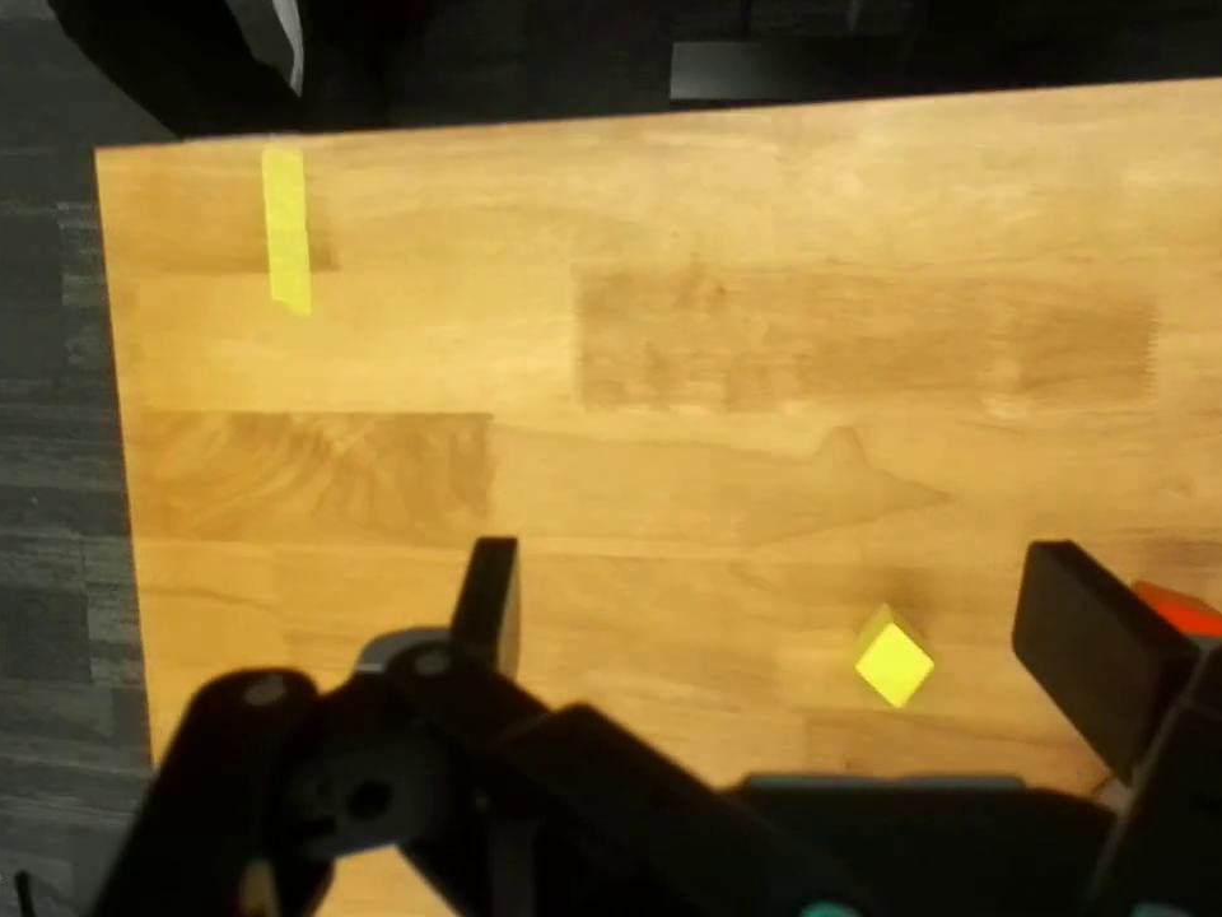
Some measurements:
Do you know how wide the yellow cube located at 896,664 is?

3.6 centimetres

